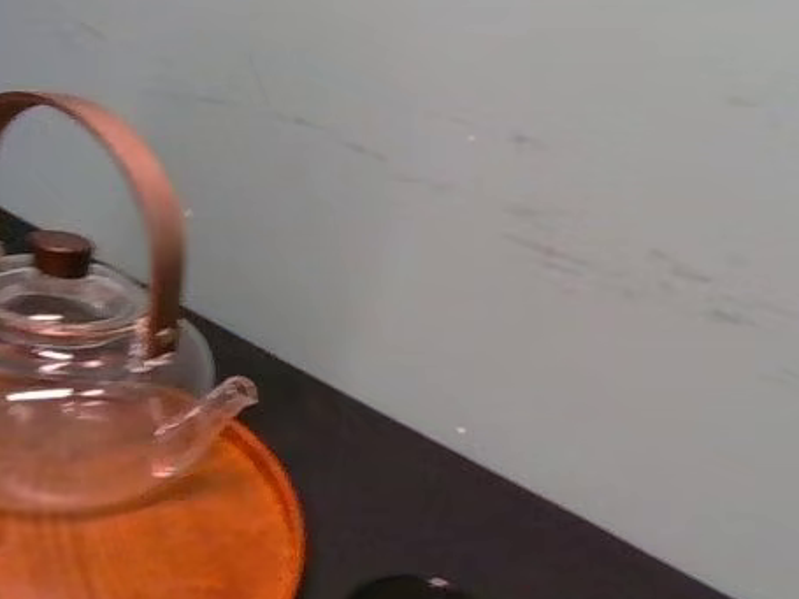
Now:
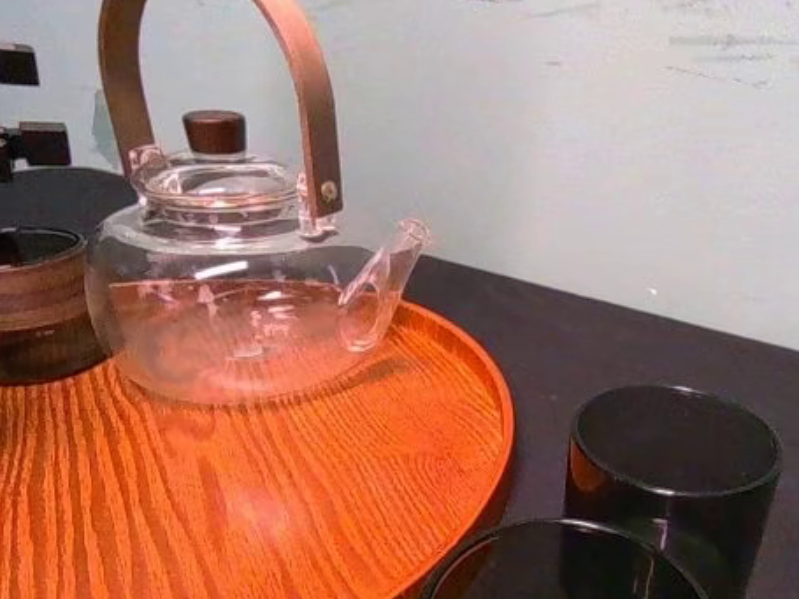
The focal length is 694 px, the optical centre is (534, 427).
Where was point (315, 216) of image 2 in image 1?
[147, 356]
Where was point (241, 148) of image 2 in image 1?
[83, 274]
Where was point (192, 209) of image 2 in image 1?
[19, 330]
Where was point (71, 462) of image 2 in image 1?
out of view
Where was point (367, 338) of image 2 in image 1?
[178, 465]
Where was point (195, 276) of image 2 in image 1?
[9, 397]
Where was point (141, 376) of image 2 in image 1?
out of view
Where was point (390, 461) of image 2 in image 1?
[179, 593]
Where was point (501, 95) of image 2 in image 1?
[354, 232]
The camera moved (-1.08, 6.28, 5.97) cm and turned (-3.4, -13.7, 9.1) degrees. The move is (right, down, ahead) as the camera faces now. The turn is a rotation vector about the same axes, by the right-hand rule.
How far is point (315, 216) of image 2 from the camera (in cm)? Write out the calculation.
Match in image 1: (147, 356)
Lens distortion: small
With the camera's turn undone = (147, 356) rotated by (3.4, 13.7, -9.1) degrees = (332, 367)
Parallax in y = 367 - 216 = 151 px
Pixels from centre = 367 - 427 = -60 px
Depth = (focal length * move down - pixels from centre * move ahead) / parallax = (694 * 6.28 - (-60) * 5.97) / 151 = (4358.32 - (-358.2)) / 151 = 4716.52 / 151 = 31.2 cm
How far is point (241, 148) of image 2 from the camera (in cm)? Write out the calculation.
Match in image 1: (83, 274)
Lens distortion: small
With the camera's turn undone = (83, 274) rotated by (3.4, 13.7, -9.1) degrees = (268, 304)
Parallax in y = 304 - 148 = 156 px
Pixels from centre = 304 - 427 = -123 px
Depth = (focal length * move down - pixels from centre * move ahead) / parallax = (694 * 6.28 - (-123) * 5.97) / 156 = (4358.32 - (-734.31)) / 156 = 5092.63 / 156 = 32.6 cm
